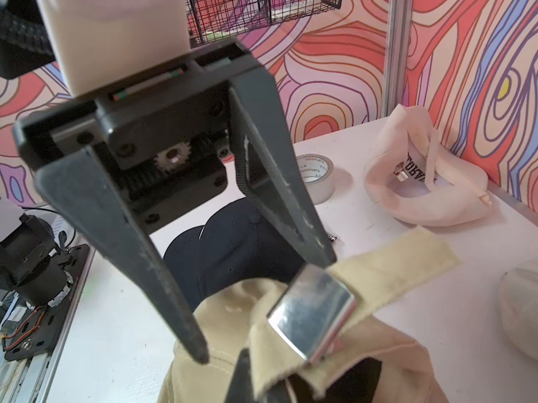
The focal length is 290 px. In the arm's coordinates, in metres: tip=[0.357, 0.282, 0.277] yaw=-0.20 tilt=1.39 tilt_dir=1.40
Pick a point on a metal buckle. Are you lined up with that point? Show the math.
Metal buckle: pixel (311, 312)
Where the gripper would land if it went straight down: (262, 363)
Offset right in the image ≈ 0.017 m
Offset up in the image ≈ 0.002 m
Image right, in the arm's axes = (cos(yaw), sin(yaw)) = (cos(-0.20), sin(-0.20)) = (0.980, -0.199)
Image up, in the arm's axes = (-sin(yaw), cos(yaw)) = (0.199, 0.980)
Move = offset right · image right + offset up · image up = 0.017 · (0.980, -0.199) + 0.002 · (0.199, 0.980) = (0.017, -0.001) m
Goal = tip + move = (0.357, 0.282) + (0.017, -0.001) = (0.374, 0.281) m
Distance to move = √(0.017² + (-0.001)²) = 0.017 m
Lined up (within 0.02 m)? 0.017 < 0.02, so yes
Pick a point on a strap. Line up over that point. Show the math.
Strap: pixel (381, 274)
Where the gripper would land if it went straight down: (262, 363)
Offset right in the image ≈ 0.038 m
Offset up in the image ≈ 0.012 m
Image right, in the arm's axes = (cos(yaw), sin(yaw)) = (cos(-0.20), sin(-0.20)) = (0.980, -0.199)
Image up, in the arm's axes = (-sin(yaw), cos(yaw)) = (0.199, 0.980)
Move = offset right · image right + offset up · image up = 0.038 · (0.980, -0.199) + 0.012 · (0.199, 0.980) = (0.040, 0.004) m
Goal = tip + move = (0.357, 0.282) + (0.040, 0.004) = (0.397, 0.286) m
Distance to move = √(0.040² + 0.004²) = 0.040 m
Lined up to begin with (within 0.02 m)? 0.040 ≥ 0.02, so no
